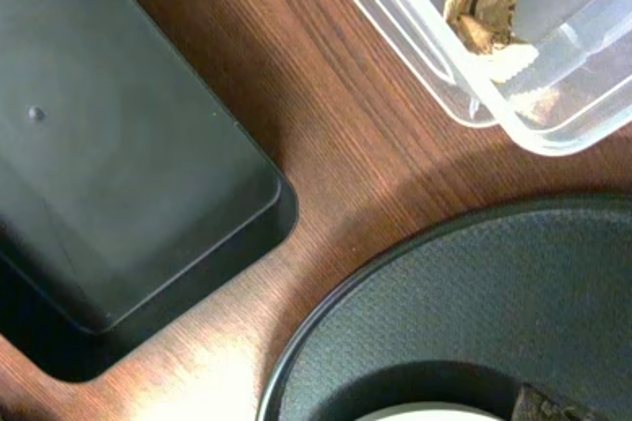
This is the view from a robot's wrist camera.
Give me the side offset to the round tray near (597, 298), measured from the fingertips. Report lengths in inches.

8.2 to the right

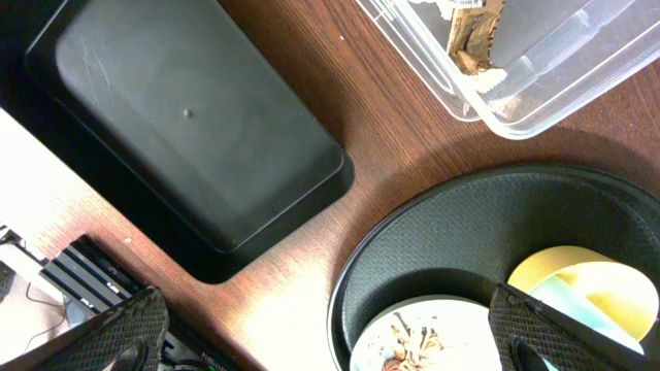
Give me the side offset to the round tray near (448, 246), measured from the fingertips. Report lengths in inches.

4.6 to the right

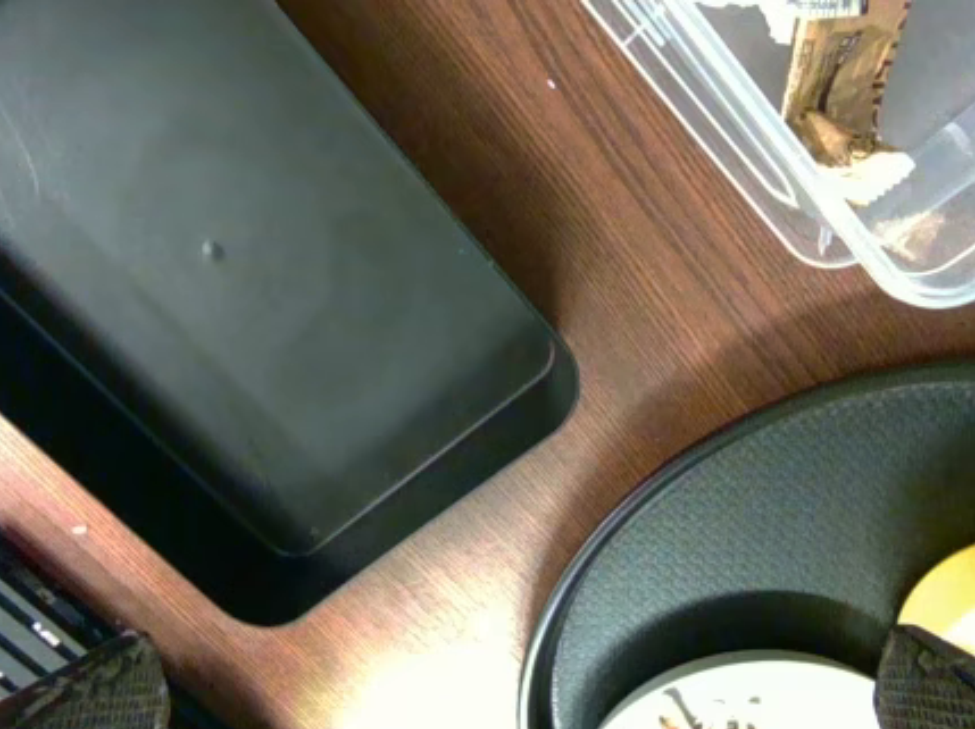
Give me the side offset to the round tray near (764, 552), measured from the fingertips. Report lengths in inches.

4.2 to the right

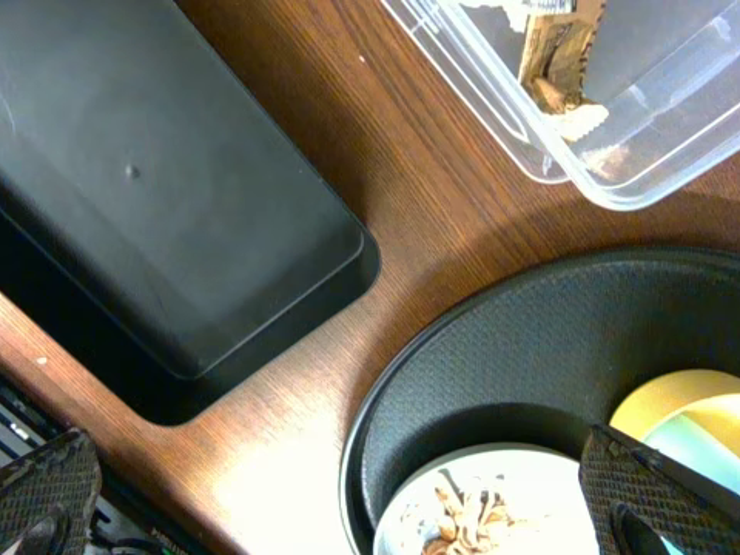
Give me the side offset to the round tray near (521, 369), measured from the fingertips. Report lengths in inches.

4.6 to the right

